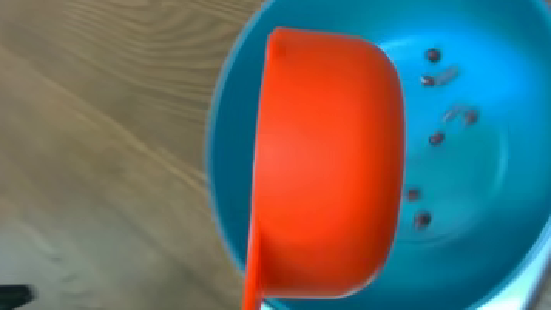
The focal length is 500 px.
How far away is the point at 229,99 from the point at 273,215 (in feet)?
0.598

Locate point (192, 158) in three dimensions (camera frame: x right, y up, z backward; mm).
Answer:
(-69, -3, -414)

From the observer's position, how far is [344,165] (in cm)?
8.7

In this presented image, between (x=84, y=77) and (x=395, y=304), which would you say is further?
(x=84, y=77)

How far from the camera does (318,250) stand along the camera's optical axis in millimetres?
89

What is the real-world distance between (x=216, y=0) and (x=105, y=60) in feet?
0.506

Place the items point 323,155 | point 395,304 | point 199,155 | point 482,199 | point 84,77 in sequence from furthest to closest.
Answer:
point 84,77 → point 199,155 → point 482,199 → point 395,304 → point 323,155

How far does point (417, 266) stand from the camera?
0.810 feet

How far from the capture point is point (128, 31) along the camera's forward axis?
1.612ft

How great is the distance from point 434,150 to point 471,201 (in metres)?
0.031

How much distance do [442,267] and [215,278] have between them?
0.197 metres

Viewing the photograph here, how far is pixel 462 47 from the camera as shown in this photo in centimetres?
24.6

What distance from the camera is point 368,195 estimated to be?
0.089 metres

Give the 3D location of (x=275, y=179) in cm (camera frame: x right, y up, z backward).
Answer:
(0.0, -0.4, -8.6)

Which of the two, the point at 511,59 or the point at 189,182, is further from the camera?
the point at 189,182

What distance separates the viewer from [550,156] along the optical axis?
20.4cm

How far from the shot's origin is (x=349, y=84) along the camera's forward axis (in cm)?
9.1

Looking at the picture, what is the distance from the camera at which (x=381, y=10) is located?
0.250m

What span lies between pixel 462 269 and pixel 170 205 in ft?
0.863

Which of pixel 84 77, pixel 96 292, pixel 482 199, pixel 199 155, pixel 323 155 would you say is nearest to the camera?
pixel 323 155

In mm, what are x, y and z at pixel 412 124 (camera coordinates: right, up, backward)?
(71, 16, -265)

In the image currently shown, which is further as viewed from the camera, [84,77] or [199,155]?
[84,77]

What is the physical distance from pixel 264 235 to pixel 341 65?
0.034 meters
